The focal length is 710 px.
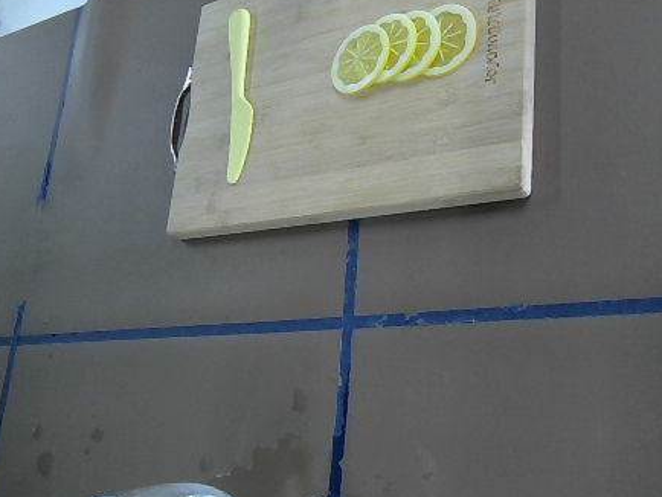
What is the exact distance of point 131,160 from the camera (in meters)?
0.731

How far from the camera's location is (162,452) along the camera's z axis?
1.937 feet

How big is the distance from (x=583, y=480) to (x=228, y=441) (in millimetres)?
278

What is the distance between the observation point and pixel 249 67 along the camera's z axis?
25.67 inches

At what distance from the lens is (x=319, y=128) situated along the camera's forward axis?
0.586m

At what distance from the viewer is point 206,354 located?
1.962ft

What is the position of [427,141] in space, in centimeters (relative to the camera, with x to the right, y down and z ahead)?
(7.2, -7.9, 52.5)

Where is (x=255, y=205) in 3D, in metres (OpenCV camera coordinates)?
(-0.063, -0.036, 0.598)

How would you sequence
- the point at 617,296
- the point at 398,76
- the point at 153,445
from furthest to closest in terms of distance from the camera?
the point at 153,445 > the point at 398,76 > the point at 617,296

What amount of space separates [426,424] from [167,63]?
476mm

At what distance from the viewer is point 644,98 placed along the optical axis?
0.462 m

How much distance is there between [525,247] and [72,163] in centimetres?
52.1

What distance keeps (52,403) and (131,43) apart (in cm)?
38.9

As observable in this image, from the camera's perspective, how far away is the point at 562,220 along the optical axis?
1.530 ft

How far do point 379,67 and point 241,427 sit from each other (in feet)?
0.990

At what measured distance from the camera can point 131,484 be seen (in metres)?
0.599

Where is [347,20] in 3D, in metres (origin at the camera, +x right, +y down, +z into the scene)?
(0.014, -0.191, 0.607)

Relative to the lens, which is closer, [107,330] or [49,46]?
[107,330]

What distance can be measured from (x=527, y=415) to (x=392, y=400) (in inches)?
3.84

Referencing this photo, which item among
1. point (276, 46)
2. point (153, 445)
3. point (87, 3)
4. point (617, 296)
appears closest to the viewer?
point (617, 296)

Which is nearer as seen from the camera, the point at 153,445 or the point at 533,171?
the point at 533,171

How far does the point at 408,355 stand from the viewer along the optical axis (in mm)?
496

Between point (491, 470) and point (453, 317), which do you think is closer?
point (491, 470)
